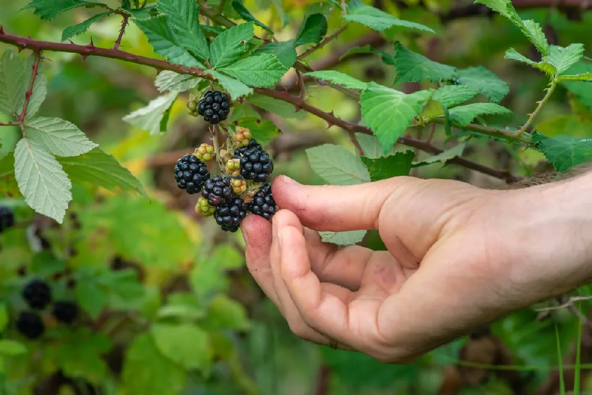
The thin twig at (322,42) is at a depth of 43 cm.
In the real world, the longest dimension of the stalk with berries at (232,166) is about 7 cm.
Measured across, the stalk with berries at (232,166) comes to 5 cm.
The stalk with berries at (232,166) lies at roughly 41 cm from the camera.
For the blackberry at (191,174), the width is 2 cm.
